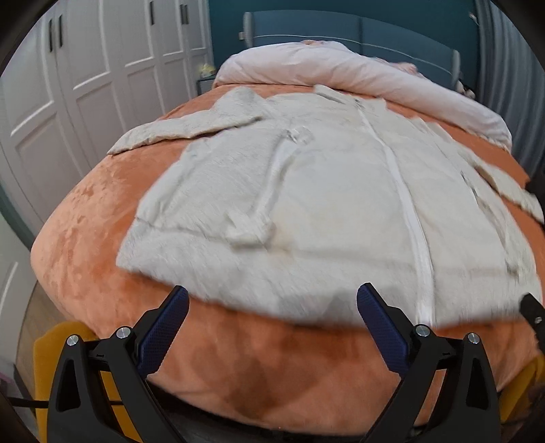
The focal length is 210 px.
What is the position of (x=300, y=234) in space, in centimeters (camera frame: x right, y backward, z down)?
(2.0, -16.0, 0.5)

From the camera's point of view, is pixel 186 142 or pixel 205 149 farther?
pixel 186 142

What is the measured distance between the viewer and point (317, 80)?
0.765 meters

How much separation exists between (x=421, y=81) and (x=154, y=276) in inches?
44.04

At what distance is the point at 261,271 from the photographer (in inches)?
5.86

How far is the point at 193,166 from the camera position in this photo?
0.244 metres

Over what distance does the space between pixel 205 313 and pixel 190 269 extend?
38 millimetres

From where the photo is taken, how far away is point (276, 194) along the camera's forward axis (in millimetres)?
195

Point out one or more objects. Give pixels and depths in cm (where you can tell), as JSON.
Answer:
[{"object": "large cream fleece robe", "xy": [324, 204], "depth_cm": 17.8}, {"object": "rolled pink duvet", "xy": [358, 72], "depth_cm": 66.9}, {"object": "orange bedspread", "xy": [85, 218]}]

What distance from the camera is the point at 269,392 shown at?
4.43 inches

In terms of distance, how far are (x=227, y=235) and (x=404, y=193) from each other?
0.639 ft

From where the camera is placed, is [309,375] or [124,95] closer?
[309,375]

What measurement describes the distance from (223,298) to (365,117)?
0.502 meters

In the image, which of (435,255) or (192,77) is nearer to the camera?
(435,255)

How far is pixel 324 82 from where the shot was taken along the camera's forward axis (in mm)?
763

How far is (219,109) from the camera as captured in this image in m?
0.413

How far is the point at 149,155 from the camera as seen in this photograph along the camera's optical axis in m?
0.351

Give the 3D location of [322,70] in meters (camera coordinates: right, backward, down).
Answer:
(0.213, -0.718, -0.698)
